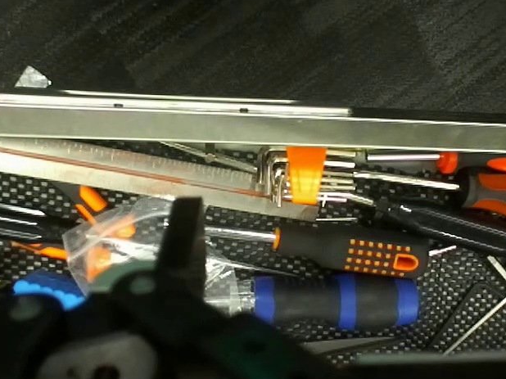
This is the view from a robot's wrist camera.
The actual length of the blue-banded handle is close to 11.5 centimetres.
Measured across, the blue-banded handle comes to 3.7 centimetres.
The distance from the camera to the steel ruler is 37.3 centimetres.
The camera sees the orange-dotted black screwdriver at a depth of 40.2 centimetres.
